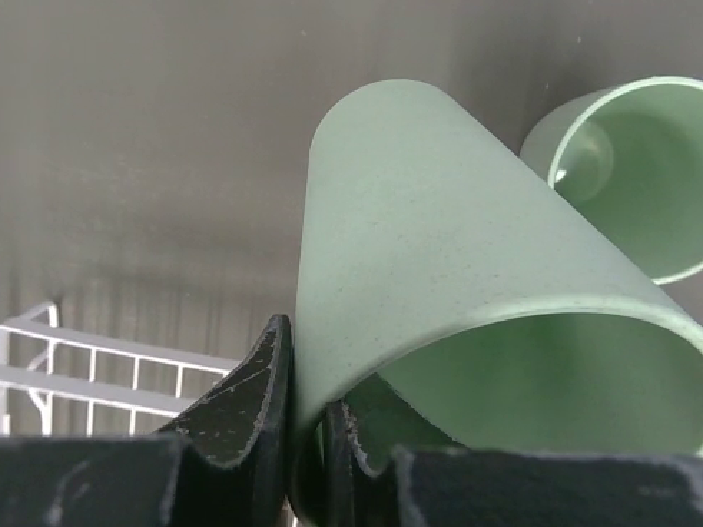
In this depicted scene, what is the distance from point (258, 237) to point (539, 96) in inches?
6.96

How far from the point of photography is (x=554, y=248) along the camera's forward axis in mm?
99

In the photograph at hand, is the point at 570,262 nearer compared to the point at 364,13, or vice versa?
the point at 570,262

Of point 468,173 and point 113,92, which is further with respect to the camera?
point 113,92

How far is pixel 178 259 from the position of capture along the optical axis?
13.47 inches

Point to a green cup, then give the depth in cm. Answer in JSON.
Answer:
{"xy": [440, 261], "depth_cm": 10.1}

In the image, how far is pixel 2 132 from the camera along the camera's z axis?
0.33m

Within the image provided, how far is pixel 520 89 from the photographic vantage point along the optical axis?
0.30 meters

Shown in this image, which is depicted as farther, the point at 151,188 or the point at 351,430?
the point at 151,188

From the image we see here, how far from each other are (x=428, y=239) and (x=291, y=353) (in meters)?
0.04

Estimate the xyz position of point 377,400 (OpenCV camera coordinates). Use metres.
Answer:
(0.004, 0.022, 0.090)

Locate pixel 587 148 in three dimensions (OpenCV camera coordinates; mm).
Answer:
(130, -63, 312)

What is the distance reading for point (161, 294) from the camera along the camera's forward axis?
0.35 meters

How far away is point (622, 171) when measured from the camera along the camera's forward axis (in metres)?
0.30

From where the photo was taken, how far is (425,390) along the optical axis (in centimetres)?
15.7

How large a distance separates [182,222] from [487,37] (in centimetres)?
20.3

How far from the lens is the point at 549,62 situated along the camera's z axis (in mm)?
301

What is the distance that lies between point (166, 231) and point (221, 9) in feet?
0.43
